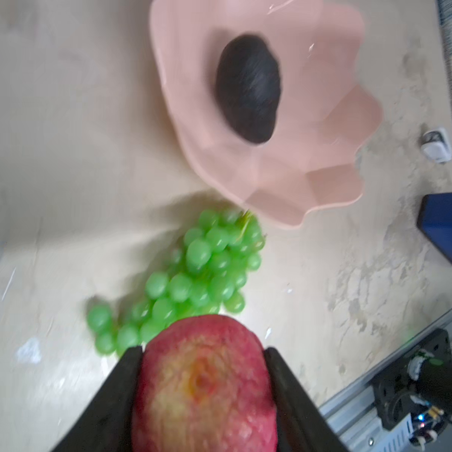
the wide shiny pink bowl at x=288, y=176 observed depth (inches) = 10.7
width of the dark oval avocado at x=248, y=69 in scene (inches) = 2.4
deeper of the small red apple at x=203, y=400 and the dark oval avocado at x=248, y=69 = dark oval avocado
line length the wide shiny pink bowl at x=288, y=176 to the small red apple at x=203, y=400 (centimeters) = 23.8
